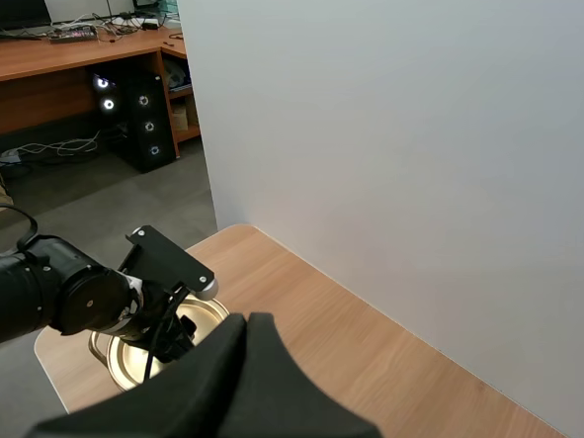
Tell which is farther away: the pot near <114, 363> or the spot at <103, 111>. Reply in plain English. Given the pot near <114, 363> and the spot at <103, 111>, the farther one from the lens is the spot at <103, 111>.
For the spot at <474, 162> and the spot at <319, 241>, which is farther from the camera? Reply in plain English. Of the spot at <474, 162> and the spot at <319, 241>, the camera is farther from the spot at <319, 241>.
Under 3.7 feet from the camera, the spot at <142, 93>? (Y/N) N
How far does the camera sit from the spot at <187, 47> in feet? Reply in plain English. The spot at <187, 47> sits 2.3 feet from the camera.
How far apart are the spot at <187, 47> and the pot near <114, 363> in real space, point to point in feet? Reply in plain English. A straight line from the spot at <187, 47> to the pot near <114, 363> would be 1.8 feet long.
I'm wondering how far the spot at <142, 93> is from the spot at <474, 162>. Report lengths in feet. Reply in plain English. The distance separating the spot at <474, 162> and the spot at <142, 93> is roughly 7.0 feet.
